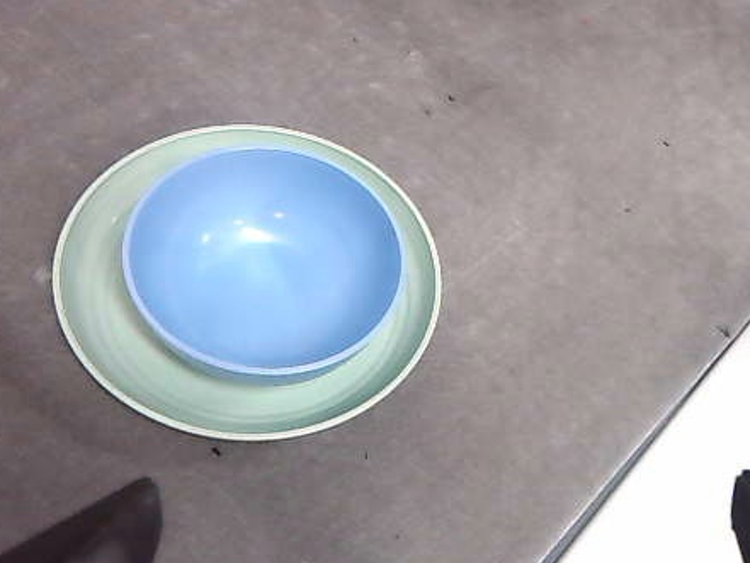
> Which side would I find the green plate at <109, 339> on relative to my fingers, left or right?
Left.
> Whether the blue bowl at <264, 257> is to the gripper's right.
No.
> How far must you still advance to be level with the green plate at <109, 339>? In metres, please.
0.253 m.
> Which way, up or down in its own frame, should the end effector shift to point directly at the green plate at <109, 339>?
Down.
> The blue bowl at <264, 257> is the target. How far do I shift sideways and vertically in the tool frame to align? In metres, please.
Left 0.107 m / down 0.055 m.
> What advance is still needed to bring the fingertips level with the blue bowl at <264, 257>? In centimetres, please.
31.8 cm.
